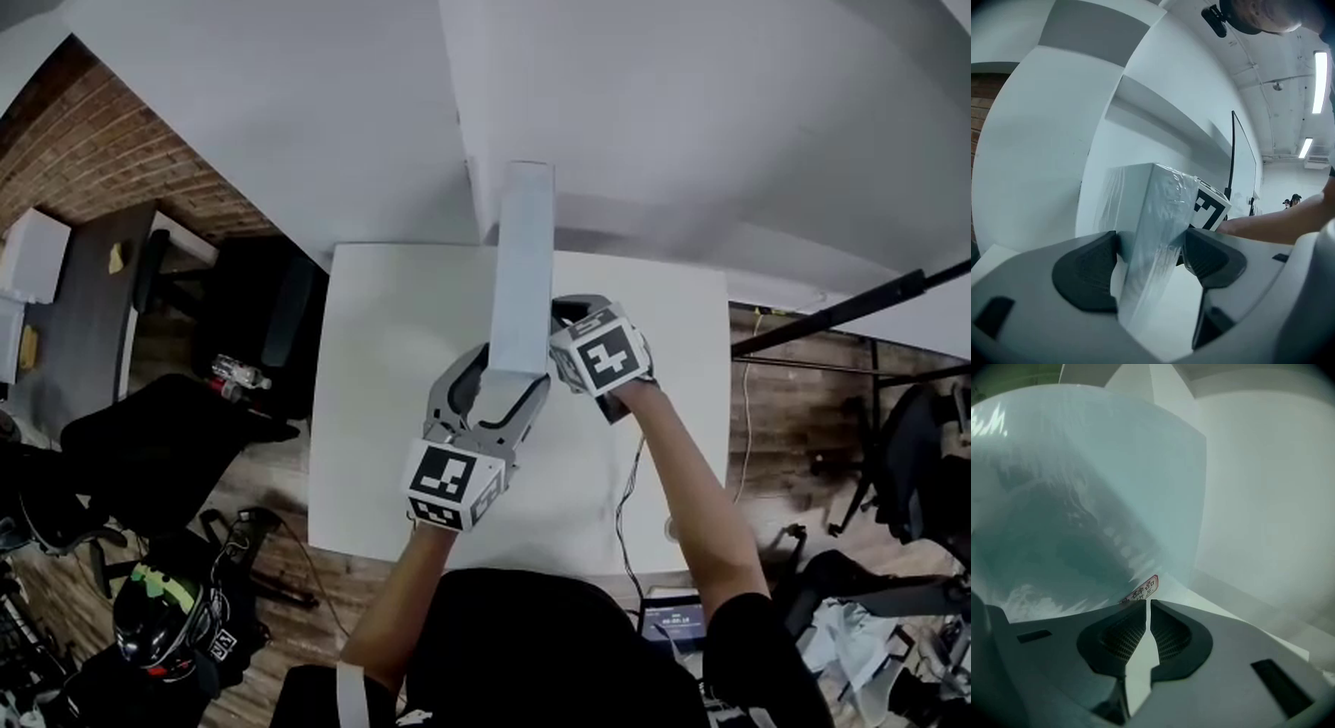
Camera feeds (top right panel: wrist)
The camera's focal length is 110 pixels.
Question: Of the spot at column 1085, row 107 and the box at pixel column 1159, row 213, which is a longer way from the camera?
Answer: spot at column 1085, row 107

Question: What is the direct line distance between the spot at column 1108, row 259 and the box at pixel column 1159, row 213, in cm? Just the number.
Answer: 5.3

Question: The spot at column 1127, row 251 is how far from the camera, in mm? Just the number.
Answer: 71

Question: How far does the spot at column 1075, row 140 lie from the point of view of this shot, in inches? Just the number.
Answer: 9.8

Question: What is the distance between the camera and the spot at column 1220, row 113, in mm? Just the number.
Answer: 762

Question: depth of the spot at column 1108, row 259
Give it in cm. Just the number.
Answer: 6.7

